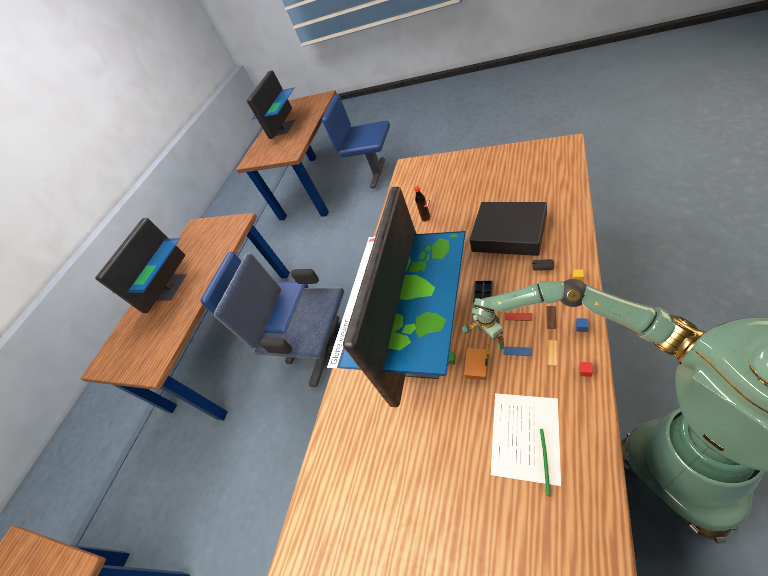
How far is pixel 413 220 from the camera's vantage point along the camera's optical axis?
245.5 cm

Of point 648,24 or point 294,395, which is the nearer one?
point 294,395

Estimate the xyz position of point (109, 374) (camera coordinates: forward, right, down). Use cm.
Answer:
(251.8, -176.5, 55.6)

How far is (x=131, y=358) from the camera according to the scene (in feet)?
8.354

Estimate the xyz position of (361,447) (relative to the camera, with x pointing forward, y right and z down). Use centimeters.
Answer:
(168.0, -9.7, 68.4)

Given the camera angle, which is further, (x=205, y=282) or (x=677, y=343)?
(x=205, y=282)

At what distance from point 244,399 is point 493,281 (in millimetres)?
2080

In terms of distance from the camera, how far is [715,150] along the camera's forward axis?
3.022 meters

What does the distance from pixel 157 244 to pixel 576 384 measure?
2.743 meters

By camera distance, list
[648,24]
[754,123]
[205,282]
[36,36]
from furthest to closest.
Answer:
[648,24]
[36,36]
[754,123]
[205,282]

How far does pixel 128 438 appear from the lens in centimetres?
308.3

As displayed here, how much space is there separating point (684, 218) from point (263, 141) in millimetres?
3642

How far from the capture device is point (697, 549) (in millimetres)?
1725

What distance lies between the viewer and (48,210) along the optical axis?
11.373 ft

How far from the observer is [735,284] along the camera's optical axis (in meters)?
2.364

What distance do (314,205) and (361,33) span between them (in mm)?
2477

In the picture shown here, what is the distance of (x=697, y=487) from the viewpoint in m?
1.497

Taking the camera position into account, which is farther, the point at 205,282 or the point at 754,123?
the point at 754,123

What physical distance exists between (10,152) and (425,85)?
14.306ft

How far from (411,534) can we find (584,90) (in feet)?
14.260

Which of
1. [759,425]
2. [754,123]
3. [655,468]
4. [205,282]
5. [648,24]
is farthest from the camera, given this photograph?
[648,24]

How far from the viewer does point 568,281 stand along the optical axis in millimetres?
1266

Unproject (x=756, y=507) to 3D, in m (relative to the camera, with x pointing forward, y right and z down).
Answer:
(1.748, 1.663, 0.980)
